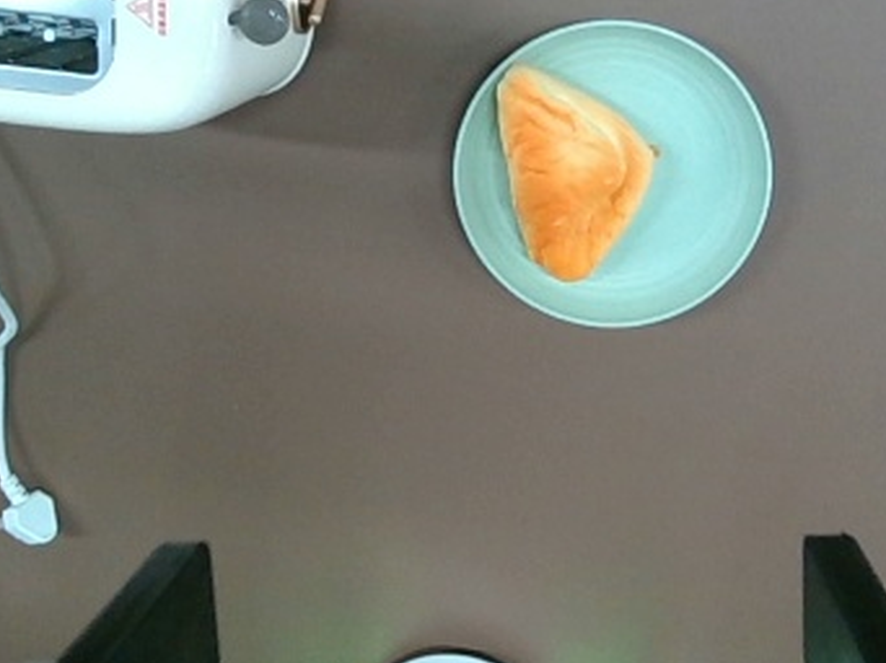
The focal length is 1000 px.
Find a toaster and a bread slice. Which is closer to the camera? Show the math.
Toaster: at (193, 16), depth ≈ 47.1 cm
Bread slice: at (579, 164), depth ≈ 59.8 cm
Comparison: 47.1 < 59.8
Answer: toaster
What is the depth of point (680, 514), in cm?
71.0
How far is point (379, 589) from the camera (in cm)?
73.6
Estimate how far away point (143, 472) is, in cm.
71.8
